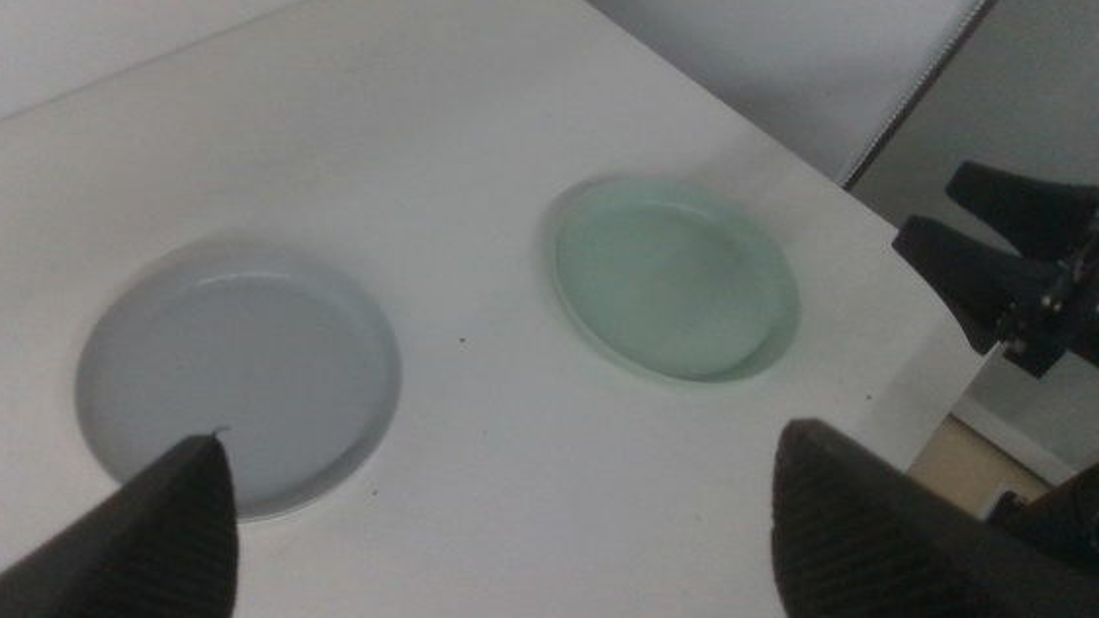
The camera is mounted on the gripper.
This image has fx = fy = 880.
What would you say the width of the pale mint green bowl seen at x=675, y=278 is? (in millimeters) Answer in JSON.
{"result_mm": 179}

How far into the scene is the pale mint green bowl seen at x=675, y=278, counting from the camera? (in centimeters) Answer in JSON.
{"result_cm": 65.4}

